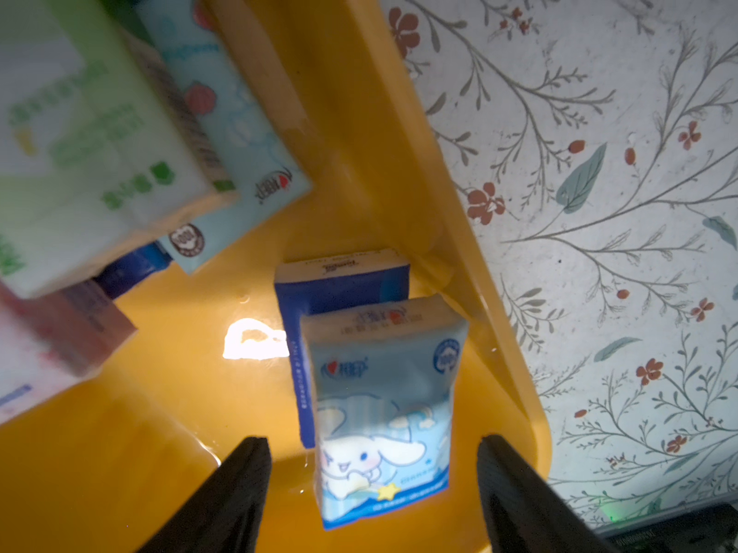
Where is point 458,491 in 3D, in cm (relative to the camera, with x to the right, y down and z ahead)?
(4.0, 9.0, 13.8)

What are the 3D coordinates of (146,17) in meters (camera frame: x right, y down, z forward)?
(-0.058, -0.064, 0.081)

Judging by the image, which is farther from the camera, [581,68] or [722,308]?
[722,308]

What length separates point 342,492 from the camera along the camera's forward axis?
10.2 cm

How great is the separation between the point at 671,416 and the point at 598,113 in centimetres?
20.8

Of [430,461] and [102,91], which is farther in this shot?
[430,461]

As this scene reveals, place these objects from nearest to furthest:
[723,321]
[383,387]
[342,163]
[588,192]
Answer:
[383,387]
[342,163]
[588,192]
[723,321]

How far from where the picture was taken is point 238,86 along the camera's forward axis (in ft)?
0.303

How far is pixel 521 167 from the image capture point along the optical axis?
5.66 inches

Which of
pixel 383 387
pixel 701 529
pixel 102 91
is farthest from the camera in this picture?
pixel 701 529

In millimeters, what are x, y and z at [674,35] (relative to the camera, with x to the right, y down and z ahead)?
(134, -99, 137)

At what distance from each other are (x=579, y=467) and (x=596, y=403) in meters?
0.051

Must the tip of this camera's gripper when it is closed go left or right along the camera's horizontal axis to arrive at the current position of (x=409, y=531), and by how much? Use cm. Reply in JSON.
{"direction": "right", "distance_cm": 1.8}

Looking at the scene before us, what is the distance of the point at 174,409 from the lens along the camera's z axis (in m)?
0.149

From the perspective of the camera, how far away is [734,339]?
0.203m

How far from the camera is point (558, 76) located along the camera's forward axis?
0.134 metres

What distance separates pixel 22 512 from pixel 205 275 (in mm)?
89

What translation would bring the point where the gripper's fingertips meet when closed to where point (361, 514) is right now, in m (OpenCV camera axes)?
(-0.003, 0.028, 0.013)

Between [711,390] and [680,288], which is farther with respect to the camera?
[711,390]

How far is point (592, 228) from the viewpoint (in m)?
0.160

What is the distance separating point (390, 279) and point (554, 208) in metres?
0.096

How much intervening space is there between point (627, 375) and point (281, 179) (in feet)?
0.765

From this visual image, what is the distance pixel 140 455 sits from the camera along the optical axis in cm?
13.8

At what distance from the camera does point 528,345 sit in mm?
177

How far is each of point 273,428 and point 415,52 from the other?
17.6 cm

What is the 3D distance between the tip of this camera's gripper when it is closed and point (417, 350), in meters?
0.033

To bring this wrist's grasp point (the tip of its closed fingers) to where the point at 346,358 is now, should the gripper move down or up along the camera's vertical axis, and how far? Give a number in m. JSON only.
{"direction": "up", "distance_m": 0.028}
